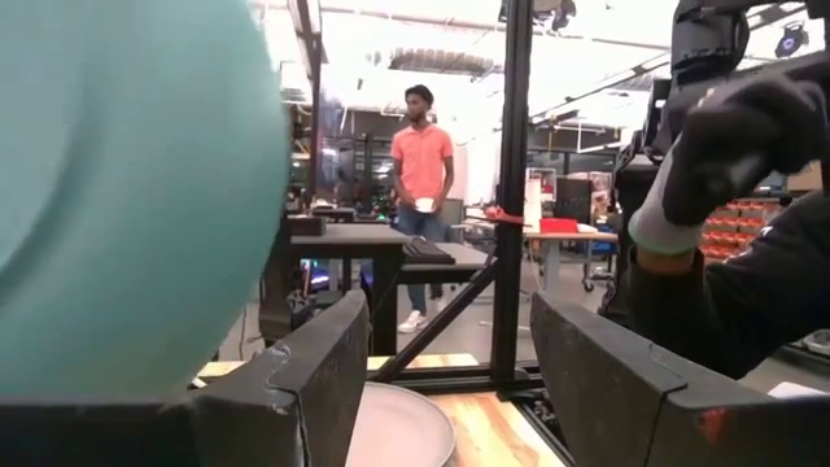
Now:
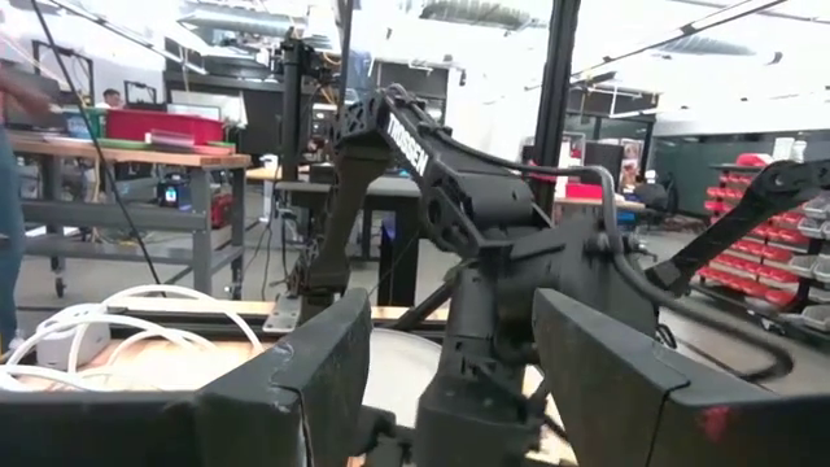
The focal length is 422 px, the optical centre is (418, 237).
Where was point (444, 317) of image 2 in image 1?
[426, 363]
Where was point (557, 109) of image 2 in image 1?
[518, 155]
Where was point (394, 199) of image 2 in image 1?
[372, 246]
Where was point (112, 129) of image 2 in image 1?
hidden
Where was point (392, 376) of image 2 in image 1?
[373, 432]
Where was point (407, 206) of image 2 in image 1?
[385, 253]
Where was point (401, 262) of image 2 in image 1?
[380, 310]
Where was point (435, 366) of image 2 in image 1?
[419, 417]
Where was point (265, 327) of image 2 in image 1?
hidden
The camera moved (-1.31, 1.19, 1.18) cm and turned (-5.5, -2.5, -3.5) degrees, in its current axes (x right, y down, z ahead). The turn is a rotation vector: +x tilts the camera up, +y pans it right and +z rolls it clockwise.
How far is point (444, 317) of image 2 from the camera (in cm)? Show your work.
In image 1: (426, 363)
Lens distortion: small
Without the rotation = (426, 363) rotated by (5.5, 2.5, 3.5) degrees = (438, 321)
Parallax in x = 438 − 444 = -6 px, too small to triangulate
Depth by eye ≈ 83.1 cm
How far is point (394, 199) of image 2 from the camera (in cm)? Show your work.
In image 1: (372, 246)
Lens distortion: small
Without the rotation = (372, 246) rotated by (5.5, 2.5, 3.5) degrees = (391, 203)
Parallax in y = 203 − 199 = 4 px, too small to triangulate
Depth by eye ≈ 123.6 cm
